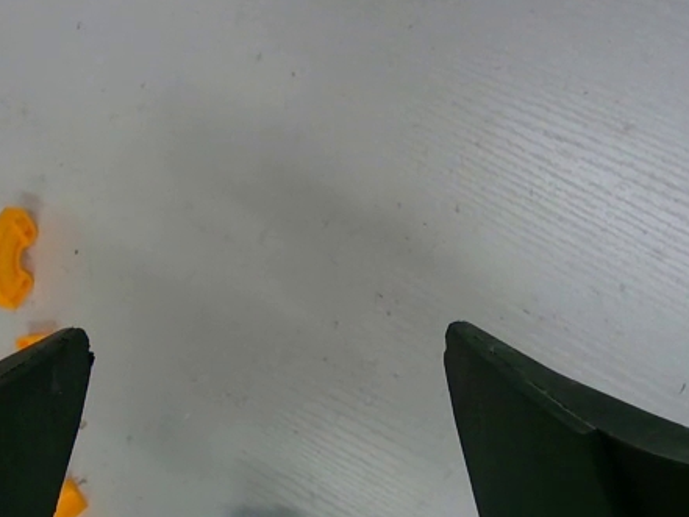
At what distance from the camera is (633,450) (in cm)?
7.6

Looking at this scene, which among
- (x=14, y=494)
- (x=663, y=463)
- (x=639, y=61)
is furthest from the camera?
(x=639, y=61)

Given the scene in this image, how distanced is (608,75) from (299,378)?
0.158 meters

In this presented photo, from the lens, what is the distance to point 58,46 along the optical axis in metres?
0.252

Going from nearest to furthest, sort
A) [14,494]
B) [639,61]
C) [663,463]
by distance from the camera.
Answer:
[663,463] < [14,494] < [639,61]

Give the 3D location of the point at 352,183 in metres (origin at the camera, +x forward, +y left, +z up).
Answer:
(0.237, -0.003, 0.029)

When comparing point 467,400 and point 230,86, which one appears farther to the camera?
point 230,86

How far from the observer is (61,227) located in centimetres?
25.9

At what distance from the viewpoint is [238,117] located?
0.243 metres

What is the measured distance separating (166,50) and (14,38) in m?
0.073

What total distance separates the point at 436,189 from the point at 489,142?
0.082 ft

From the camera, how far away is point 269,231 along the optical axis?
24.4 centimetres

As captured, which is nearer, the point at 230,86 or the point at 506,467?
the point at 506,467

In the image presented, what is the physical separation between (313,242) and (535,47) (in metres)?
0.106

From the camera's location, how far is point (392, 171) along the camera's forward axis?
234mm

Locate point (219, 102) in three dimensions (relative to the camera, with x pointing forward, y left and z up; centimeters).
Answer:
(24.3, 5.0, 6.2)

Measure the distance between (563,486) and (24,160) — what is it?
0.254 m

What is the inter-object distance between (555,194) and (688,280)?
5.3 centimetres

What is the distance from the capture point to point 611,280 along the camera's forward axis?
0.225 m

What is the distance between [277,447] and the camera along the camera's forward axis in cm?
25.1

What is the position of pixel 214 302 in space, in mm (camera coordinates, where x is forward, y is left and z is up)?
(251, 53, -18)

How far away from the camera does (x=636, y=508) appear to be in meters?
0.071

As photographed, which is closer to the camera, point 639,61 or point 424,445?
point 639,61
